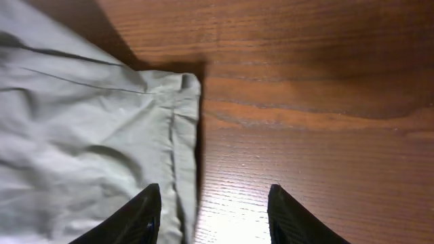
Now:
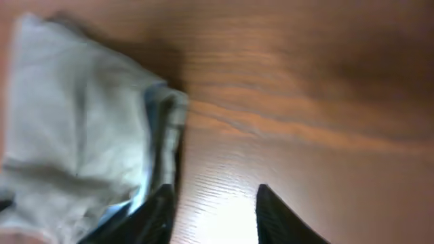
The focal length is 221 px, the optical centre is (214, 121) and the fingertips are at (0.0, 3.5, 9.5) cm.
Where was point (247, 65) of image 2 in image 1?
[227, 55]
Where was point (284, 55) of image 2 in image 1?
[264, 42]
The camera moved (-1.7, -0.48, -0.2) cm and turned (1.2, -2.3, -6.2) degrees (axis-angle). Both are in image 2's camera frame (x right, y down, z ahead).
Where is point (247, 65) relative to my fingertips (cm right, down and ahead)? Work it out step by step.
Same point in image 1: (227, 55)
Lens distortion: small
Corrected for the turn = (227, 55) rotated by (-1.2, 2.3, 6.2) degrees = (243, 62)
Parallax in x = 243 - 247 = -4 px, too small to triangulate
Depth by eye ≈ 23.4 cm
Right of the camera = (x - centre x) * depth / focal length = (247 - 214) * 23.4 / 221 = 3.5 cm
Down from the camera = (y - centre y) * depth / focal length = (65 - 121) * 23.4 / 221 = -5.9 cm
From the fingertips = (right, down, depth) - fingertips = (3.5, -5.9, 23.4) - (0.0, 3.5, 9.5) = (3.5, -9.4, 13.9) cm
Would closing now pinch that exact spot? no
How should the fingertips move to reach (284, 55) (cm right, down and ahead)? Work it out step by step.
Same point in image 1: (264, 42)
Lens distortion: small
Corrected for the turn = (264, 42) rotated by (-1.2, 2.3, 6.2) degrees = (281, 53)
Parallax in x = 281 - 284 = -3 px, too small to triangulate
Depth by eye ≈ 22.1 cm
Right of the camera = (x - centre x) * depth / focal length = (284 - 214) * 22.1 / 221 = 7.0 cm
Down from the camera = (y - centre y) * depth / focal length = (55 - 121) * 22.1 / 221 = -6.6 cm
From the fingertips = (right, down, depth) - fingertips = (7.0, -6.6, 22.1) - (0.0, 3.5, 9.5) = (7.0, -10.1, 12.6) cm
Would closing now pinch that exact spot? no
